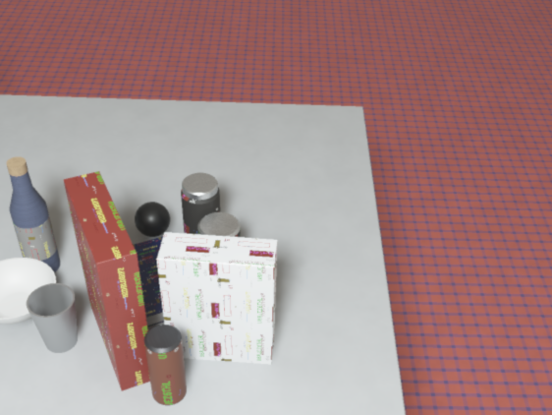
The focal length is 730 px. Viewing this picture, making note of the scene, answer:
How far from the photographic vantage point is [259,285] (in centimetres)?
106.3

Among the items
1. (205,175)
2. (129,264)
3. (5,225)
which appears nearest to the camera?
(129,264)

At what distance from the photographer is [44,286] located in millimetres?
1168

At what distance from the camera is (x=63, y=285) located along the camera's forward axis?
1169 mm

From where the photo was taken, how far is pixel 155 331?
1054 millimetres

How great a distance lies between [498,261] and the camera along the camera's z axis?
257.2 centimetres

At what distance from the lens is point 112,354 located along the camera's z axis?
110.7 centimetres

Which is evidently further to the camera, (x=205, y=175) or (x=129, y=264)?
(x=205, y=175)

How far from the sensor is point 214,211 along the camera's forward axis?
1316mm

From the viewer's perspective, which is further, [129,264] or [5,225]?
[5,225]

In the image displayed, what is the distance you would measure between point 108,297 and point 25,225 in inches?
12.61

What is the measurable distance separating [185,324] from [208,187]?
27.1 cm

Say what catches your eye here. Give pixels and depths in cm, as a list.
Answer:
- can (166, 364): 104.7 cm
- cup (57, 326): 113.8 cm
- bottle (30, 216): 123.3 cm
- box (220, 295): 108.3 cm

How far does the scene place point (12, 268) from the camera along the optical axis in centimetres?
129.3

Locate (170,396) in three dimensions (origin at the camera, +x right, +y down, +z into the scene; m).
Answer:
(-0.159, 0.284, 1.097)

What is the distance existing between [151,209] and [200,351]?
1.049 ft

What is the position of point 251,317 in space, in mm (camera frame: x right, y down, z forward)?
(-37, 166, 1108)

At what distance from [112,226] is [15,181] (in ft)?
0.920
